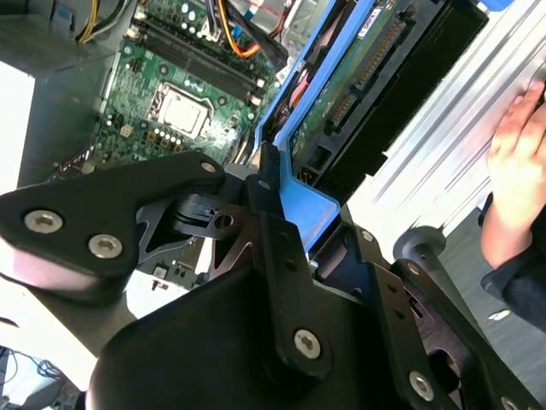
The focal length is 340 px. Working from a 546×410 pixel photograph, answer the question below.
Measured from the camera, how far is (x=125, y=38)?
38.0 cm

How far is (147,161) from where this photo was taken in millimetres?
97

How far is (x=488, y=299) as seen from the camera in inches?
67.90

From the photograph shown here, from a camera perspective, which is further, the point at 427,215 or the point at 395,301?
the point at 427,215

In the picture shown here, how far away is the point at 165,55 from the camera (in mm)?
378

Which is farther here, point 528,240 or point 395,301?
point 528,240

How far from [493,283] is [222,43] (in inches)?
25.26

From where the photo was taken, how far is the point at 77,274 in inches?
2.44

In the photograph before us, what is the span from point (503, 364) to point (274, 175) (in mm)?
92

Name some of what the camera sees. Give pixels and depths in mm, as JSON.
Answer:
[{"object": "disk", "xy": [358, 77], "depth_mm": 120}]

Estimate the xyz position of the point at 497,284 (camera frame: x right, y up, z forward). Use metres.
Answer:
(0.421, -0.154, 0.623)

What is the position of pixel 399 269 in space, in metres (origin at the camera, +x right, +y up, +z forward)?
(0.044, -0.023, 0.117)

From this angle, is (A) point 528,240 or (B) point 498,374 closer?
(B) point 498,374

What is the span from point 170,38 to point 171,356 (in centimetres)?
38.3

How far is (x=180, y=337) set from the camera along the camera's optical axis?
61 millimetres

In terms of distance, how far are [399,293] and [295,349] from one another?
45 mm

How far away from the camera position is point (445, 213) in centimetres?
50.2

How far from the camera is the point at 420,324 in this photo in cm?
10.6
